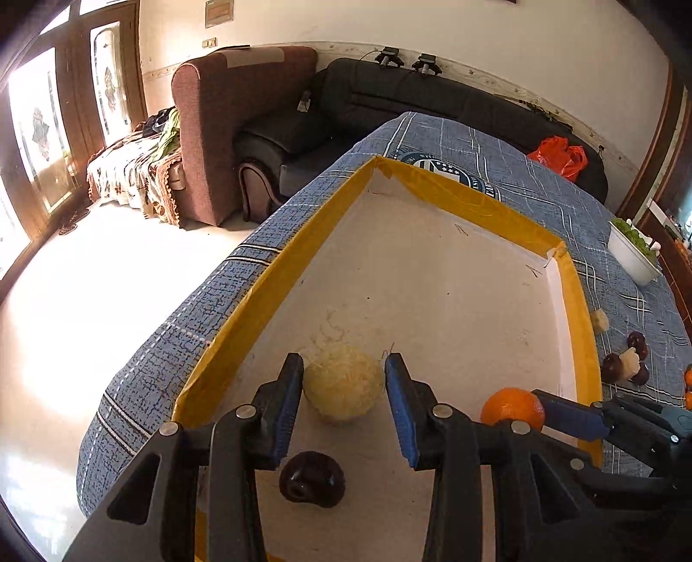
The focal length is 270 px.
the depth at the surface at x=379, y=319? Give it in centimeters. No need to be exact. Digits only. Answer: 17
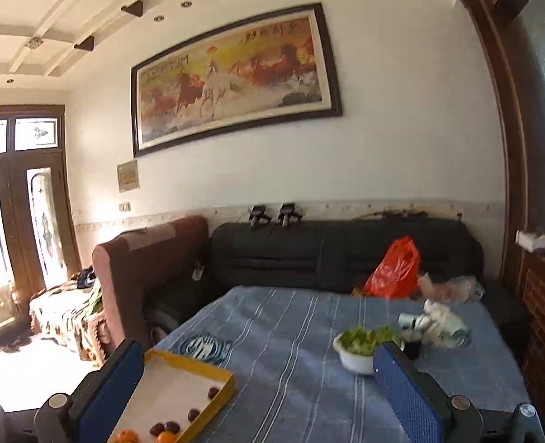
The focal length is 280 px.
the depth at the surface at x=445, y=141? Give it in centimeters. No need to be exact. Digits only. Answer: 160
